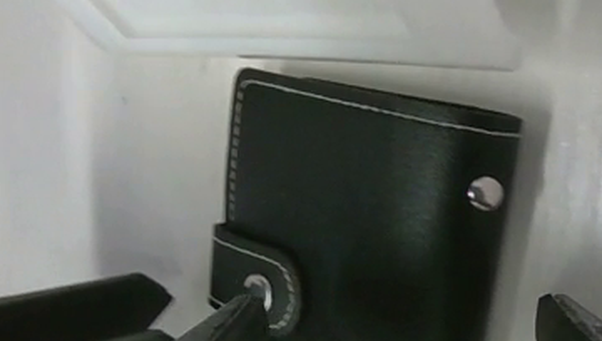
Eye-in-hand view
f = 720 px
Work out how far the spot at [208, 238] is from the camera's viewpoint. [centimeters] 22.4 cm
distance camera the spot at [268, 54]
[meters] 0.160 m
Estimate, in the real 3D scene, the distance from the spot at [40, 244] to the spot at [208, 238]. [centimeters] 10.6 cm
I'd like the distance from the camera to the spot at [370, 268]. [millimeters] 158 mm
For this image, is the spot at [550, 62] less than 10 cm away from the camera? nope
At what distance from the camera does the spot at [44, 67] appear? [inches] 11.3 in
